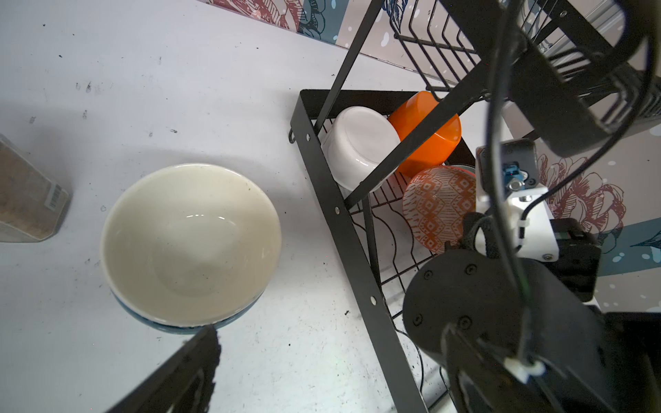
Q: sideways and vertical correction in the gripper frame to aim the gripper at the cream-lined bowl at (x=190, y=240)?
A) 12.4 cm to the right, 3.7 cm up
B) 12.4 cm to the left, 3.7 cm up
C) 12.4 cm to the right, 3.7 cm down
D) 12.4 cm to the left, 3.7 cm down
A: D)
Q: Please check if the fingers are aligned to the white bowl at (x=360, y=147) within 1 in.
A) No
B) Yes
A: A)
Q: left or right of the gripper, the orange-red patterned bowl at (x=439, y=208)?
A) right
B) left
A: A)
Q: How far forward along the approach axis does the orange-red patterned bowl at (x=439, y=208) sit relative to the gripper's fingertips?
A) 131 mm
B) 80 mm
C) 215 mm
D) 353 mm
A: C)
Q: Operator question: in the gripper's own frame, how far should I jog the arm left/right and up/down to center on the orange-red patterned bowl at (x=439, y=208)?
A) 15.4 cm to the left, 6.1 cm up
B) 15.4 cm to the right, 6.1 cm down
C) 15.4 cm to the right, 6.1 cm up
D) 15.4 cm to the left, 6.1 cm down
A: B)
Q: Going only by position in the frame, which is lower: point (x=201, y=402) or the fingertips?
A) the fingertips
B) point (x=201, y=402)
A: B)
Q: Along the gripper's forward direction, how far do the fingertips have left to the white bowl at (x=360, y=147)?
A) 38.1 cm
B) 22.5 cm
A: B)
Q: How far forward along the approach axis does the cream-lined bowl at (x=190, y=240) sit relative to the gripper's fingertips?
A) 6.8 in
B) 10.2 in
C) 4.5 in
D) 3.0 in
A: C)
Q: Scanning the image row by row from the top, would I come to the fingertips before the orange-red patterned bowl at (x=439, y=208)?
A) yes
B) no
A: B)
